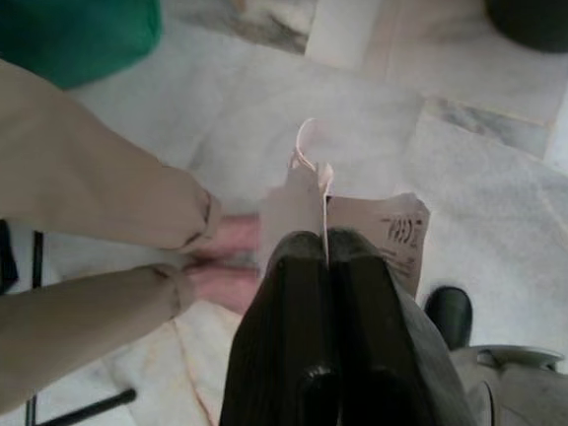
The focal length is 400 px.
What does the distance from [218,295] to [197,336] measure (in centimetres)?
11.7

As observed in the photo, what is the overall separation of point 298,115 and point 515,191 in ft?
1.28

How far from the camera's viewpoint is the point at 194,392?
2.417 ft

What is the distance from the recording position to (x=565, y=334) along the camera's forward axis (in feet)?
1.90

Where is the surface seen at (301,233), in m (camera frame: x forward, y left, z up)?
(0.093, -0.004, -0.005)

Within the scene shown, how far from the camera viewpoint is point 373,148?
2.288ft

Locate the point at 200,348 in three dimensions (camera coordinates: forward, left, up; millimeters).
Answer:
(743, 155, -252)

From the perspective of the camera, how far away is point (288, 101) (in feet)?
2.47

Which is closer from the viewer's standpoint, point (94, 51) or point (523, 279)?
point (523, 279)

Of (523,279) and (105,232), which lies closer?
(105,232)

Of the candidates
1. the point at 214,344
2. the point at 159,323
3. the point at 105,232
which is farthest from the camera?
the point at 214,344

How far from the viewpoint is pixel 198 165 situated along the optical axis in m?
0.80

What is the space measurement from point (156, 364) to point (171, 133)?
46.2 cm

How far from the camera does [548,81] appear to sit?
0.64 metres

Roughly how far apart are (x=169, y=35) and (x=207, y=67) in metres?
0.13

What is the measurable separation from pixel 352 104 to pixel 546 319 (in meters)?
0.47

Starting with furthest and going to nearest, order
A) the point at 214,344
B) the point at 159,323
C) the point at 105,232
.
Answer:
the point at 214,344 > the point at 159,323 > the point at 105,232

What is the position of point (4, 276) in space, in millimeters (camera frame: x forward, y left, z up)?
(927, 645, -147)

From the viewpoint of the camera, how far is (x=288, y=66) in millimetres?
761

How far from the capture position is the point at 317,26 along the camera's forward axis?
753 mm

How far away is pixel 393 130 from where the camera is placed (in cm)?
69.1

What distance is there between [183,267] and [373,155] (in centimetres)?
38.5
